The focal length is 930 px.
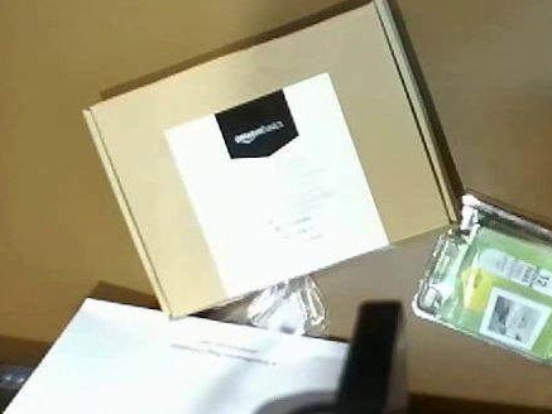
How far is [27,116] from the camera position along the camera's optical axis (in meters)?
0.760

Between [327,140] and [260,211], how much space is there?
0.071 metres

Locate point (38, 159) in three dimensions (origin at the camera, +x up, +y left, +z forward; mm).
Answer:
(35, 173, 762)

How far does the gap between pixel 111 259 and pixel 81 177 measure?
0.066m

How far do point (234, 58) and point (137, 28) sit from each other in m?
0.087

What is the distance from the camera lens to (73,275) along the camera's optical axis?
0.768 metres

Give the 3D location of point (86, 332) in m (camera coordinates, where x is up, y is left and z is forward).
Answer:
(-0.092, 0.133, 0.721)

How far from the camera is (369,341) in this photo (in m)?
0.141

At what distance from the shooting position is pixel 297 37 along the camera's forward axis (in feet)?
2.170

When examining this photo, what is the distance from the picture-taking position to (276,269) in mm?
684

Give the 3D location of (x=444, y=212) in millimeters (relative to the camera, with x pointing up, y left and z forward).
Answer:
(-4, -116, 640)

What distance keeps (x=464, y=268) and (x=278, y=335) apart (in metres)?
0.151

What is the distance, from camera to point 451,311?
2.242 ft

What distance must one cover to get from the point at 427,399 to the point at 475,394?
0.129 ft

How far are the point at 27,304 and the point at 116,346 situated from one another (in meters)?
0.113

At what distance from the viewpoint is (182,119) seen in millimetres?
694

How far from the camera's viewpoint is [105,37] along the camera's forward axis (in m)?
0.732

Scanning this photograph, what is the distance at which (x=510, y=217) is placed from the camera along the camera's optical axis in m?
0.673
